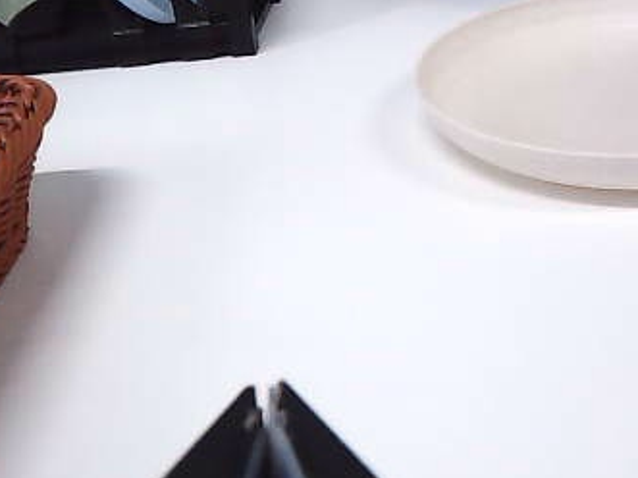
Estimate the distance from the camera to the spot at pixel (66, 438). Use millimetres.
287 mm
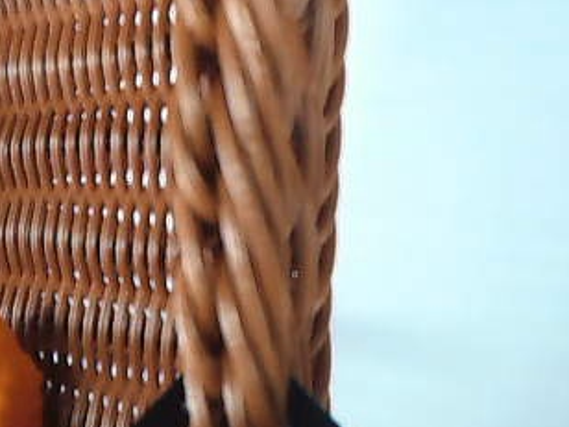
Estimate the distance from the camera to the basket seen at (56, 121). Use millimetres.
207 mm
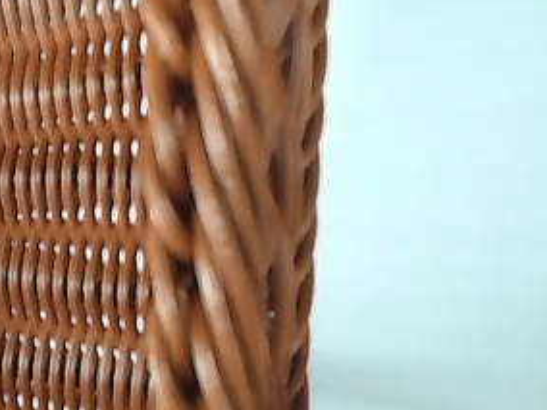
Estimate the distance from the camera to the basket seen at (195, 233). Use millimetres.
108 mm
